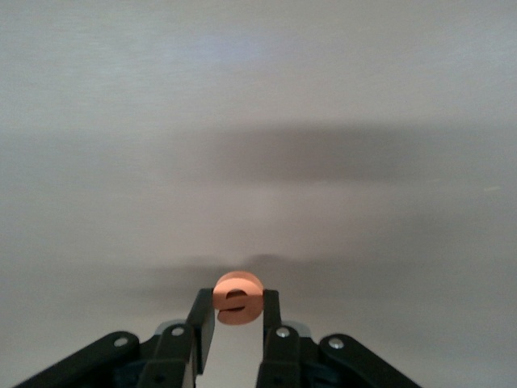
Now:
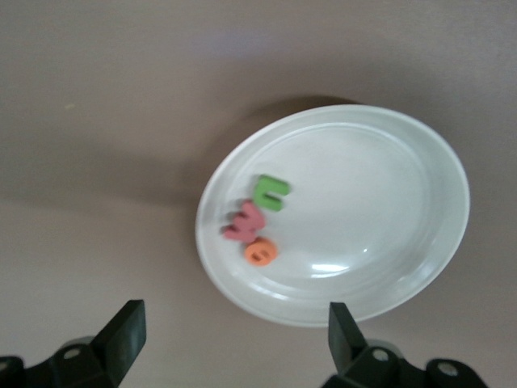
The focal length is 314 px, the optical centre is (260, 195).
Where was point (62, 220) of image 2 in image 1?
[446, 331]
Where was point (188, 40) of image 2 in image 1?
out of view
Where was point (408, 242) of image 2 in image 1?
out of view
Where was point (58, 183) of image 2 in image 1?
[455, 284]
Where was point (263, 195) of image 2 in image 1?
out of view
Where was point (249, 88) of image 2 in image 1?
out of view
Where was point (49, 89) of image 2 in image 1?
[475, 172]
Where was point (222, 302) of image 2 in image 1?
out of view
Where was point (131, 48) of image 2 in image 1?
out of view
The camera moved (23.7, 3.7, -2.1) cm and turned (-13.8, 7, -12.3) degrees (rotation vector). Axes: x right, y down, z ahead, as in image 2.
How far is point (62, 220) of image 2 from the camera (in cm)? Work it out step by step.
In image 1: (446, 331)
Lens distortion: small
Corrected for the turn = (446, 331) rotated by (13.8, -7, 12.3) degrees = (365, 271)
Parallax in x = 365 - 62 = 303 px
Pixels from centre = 365 - 260 = 105 px
Depth = (focal length * move right - pixels from centre * move ahead) / parallax = (314 * 23.7 - 105 * (-2.1)) / 303 = (7441.8 - (-220.5)) / 303 = 7662.3 / 303 = 25.3 cm
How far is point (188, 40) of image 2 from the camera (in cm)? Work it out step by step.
In image 1: out of view, so can't triangulate
Depth by eye: about 18.7 cm
